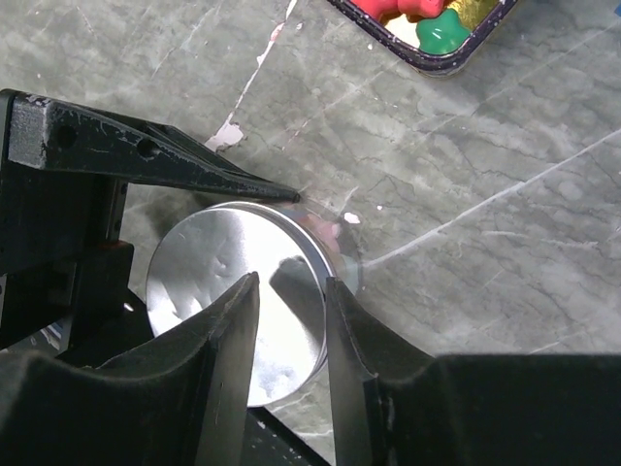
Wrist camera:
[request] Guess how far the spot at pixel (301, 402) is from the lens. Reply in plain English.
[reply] Estimated at 10.1 inches.
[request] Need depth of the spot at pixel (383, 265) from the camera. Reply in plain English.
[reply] About 8.6 inches.
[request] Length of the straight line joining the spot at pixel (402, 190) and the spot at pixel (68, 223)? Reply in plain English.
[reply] Straight line: 5.8 inches.
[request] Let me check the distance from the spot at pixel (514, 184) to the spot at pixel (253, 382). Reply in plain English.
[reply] Just about 5.6 inches.
